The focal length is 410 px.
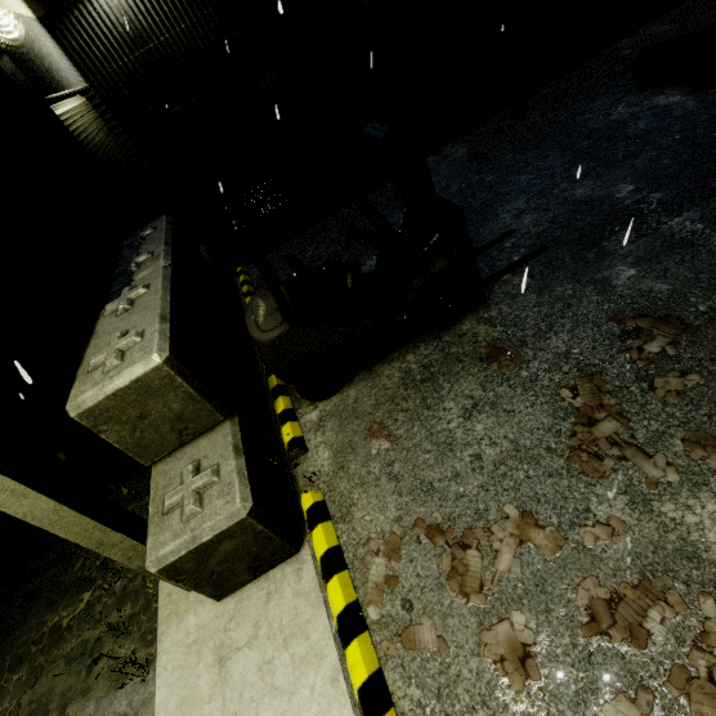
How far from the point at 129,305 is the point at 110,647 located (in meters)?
3.71

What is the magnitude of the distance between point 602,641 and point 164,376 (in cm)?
361

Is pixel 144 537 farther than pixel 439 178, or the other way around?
pixel 439 178

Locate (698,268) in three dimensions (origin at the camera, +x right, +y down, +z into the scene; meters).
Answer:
(3.35, -0.89, 4.06)

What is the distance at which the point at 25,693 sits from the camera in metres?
4.64

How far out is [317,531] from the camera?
370cm

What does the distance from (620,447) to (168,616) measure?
4325mm

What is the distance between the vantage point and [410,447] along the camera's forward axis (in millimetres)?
4054

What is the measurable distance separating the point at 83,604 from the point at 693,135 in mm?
9881

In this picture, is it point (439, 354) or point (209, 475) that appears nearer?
point (209, 475)

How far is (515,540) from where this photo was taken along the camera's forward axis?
317 cm

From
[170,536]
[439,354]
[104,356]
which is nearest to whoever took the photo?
[170,536]

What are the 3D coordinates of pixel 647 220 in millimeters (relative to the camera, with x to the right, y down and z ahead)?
(3348, -1600, 4752)

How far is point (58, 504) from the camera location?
9.65 feet

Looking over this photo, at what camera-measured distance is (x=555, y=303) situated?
14.8ft

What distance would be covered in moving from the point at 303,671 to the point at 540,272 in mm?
4603

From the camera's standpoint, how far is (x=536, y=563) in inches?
119

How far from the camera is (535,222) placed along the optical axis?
556 cm

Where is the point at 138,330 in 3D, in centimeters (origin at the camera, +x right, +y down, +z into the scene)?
(-201, -26, 374)

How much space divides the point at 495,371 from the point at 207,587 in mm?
3343

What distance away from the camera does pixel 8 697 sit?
470 centimetres

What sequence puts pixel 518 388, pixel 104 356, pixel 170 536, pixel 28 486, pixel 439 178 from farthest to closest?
pixel 439 178 → pixel 518 388 → pixel 104 356 → pixel 170 536 → pixel 28 486

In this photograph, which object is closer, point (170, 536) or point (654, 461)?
point (654, 461)
